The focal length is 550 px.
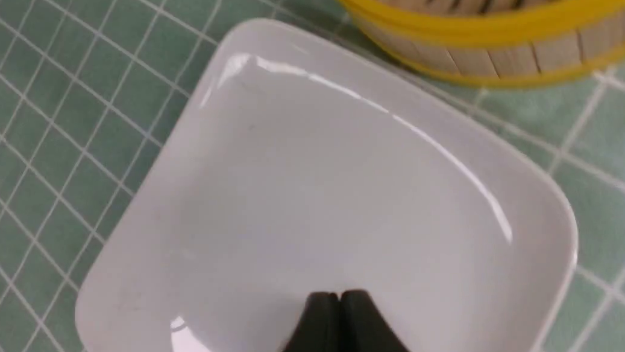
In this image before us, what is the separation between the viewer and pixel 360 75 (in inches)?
12.56

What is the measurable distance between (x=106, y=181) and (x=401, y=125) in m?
0.259

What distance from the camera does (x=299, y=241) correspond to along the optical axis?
331 mm

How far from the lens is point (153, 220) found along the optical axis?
15.05 inches

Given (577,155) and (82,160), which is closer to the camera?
(577,155)

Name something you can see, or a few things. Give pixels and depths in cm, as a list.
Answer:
- steamer wall [497,24]: 23.4 cm
- plate [311,204]: 33.2 cm

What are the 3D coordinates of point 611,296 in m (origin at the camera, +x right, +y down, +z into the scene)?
(0.137, 0.055, 0.250)

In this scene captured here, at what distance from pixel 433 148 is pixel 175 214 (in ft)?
0.606

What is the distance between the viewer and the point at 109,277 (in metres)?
0.385

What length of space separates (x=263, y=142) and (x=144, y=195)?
95 mm

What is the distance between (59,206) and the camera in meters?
0.469

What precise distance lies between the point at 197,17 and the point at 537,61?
0.896ft

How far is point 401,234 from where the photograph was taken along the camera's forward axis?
30.0 cm

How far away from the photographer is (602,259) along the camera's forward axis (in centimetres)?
25.4

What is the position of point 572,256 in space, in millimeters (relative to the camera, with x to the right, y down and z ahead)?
(123, 38, 257)

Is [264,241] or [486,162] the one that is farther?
[264,241]

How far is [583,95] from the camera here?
274mm
